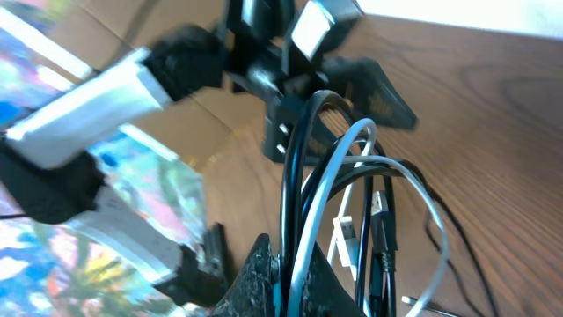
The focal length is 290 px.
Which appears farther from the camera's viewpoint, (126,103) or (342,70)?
(126,103)

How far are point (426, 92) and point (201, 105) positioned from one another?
2.267ft

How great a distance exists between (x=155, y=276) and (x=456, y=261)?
1.507ft

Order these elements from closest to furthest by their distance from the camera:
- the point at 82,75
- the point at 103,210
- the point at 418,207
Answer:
the point at 103,210 < the point at 418,207 < the point at 82,75

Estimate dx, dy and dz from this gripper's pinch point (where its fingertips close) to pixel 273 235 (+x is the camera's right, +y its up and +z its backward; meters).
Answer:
(-0.012, -0.137, -0.533)

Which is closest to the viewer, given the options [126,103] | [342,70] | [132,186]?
[342,70]

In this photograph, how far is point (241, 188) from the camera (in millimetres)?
823

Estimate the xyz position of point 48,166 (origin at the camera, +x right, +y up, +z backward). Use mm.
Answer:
(-265, -11, -326)

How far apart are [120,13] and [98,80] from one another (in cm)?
63.2

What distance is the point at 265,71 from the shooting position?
28.6 cm

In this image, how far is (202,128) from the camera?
101.4 cm

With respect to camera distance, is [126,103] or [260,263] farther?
[126,103]

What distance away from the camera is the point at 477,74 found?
512 millimetres

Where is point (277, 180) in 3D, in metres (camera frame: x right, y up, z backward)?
(-0.003, -0.060, -0.728)

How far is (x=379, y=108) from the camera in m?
0.288

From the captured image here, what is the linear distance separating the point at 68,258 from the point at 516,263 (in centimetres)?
142.0

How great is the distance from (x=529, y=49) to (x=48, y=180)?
2.392 ft

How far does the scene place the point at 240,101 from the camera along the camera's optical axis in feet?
3.299

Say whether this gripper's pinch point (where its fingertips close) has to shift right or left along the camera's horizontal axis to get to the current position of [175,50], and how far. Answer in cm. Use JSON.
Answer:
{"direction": "left", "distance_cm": 10.1}

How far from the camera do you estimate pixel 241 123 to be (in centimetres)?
104.5

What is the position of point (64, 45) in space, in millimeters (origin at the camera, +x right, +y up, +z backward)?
(-595, 310, -785)

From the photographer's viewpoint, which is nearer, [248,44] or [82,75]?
[248,44]

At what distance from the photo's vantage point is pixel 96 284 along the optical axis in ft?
4.078

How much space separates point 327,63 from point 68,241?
4.208 feet

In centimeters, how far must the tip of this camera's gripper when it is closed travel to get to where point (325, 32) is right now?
18.2

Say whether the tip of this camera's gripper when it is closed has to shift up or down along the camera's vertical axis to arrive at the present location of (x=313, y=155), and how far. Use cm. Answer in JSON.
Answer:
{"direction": "up", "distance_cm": 3.6}

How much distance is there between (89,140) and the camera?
321 mm
